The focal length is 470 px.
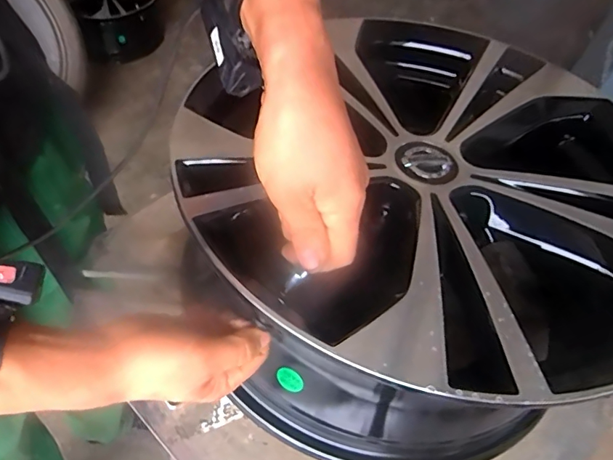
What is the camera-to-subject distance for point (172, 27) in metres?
1.93

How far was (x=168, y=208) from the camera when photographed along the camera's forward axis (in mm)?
607

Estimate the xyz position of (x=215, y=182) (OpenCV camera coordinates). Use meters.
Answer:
(-0.073, -0.037, 0.368)

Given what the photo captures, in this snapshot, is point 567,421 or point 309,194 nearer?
point 309,194

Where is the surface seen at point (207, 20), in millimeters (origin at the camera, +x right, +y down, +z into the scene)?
(-75, -151, 357)

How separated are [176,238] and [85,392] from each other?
30.9 cm

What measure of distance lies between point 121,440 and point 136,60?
146.5 cm

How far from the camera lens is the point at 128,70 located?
1.83 m

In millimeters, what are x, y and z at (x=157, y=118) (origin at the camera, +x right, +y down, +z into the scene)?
(-557, -409, 1735)

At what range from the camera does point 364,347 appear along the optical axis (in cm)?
28.8

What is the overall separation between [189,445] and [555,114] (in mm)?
472

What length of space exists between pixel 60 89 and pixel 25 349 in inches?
14.12

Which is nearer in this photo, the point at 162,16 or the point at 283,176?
the point at 283,176

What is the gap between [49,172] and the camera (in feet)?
1.59

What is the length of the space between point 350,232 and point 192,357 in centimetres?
13.5

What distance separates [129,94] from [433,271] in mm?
1697

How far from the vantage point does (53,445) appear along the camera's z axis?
2.409 feet

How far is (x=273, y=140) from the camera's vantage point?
11.50 inches

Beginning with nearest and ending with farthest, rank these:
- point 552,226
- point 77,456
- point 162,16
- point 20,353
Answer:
point 20,353
point 552,226
point 77,456
point 162,16

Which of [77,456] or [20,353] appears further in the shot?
[77,456]

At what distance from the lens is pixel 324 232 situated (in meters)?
0.32

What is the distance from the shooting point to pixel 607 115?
515 mm

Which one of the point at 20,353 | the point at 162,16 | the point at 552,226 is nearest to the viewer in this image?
the point at 20,353
